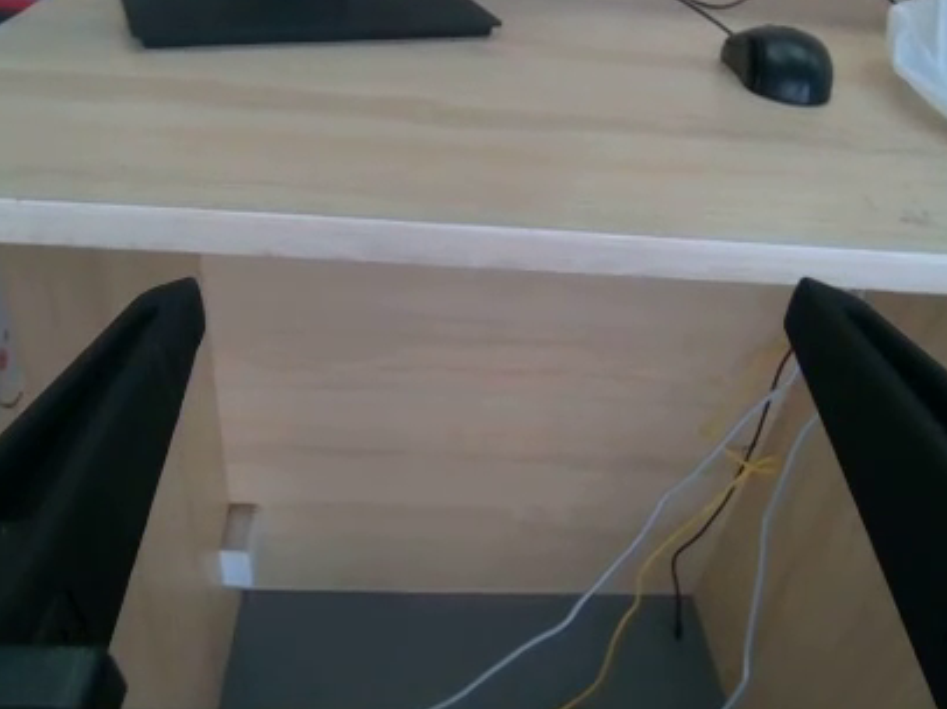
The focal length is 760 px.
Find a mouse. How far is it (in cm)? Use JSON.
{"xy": [775, 54], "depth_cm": 42.7}
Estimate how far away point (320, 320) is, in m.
0.84
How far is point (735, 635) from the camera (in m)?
1.06
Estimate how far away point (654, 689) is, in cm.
108.5
